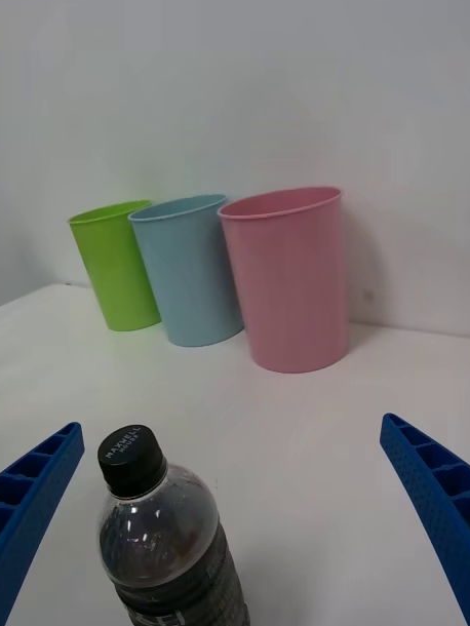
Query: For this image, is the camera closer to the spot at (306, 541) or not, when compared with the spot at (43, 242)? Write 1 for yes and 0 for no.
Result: 1
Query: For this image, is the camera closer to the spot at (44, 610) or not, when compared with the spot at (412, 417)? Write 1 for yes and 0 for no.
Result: 1
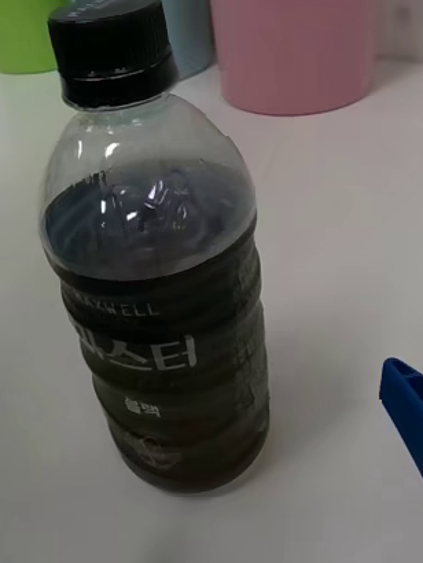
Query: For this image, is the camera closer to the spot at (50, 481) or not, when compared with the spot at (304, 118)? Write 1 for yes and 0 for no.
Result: 1
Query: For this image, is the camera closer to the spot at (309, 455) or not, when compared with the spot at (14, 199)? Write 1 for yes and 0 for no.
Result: 1
